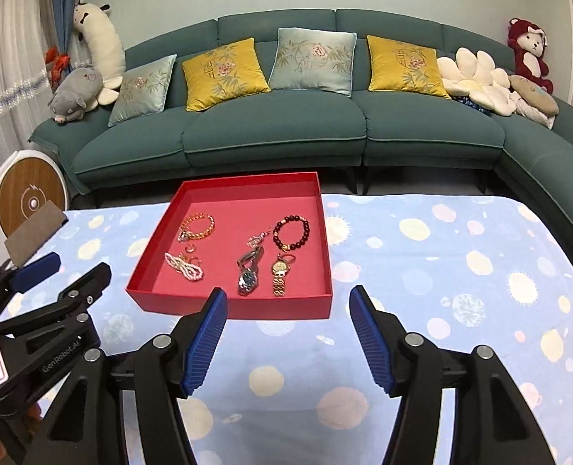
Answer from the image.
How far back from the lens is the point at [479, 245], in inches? 13 in.
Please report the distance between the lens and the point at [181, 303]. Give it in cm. 26 cm.
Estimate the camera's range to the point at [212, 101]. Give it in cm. 108 cm.
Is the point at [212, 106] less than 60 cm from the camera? No.
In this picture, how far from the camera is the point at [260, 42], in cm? 116 cm.
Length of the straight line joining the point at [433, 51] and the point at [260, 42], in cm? 101 cm.
